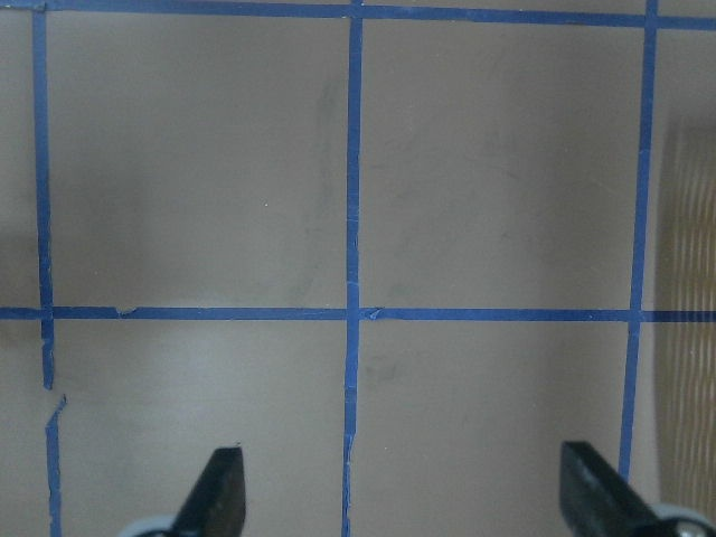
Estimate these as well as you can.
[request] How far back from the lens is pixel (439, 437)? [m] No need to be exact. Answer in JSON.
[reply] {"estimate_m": 0.44}
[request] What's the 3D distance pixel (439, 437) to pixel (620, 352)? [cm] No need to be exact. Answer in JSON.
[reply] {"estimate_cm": 17}
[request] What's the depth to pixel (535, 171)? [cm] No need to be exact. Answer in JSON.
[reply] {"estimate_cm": 42}
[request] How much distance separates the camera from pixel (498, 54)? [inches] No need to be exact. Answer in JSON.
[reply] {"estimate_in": 16}
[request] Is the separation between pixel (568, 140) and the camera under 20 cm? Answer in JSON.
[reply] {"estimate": false}
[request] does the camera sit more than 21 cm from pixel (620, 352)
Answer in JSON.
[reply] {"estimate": true}
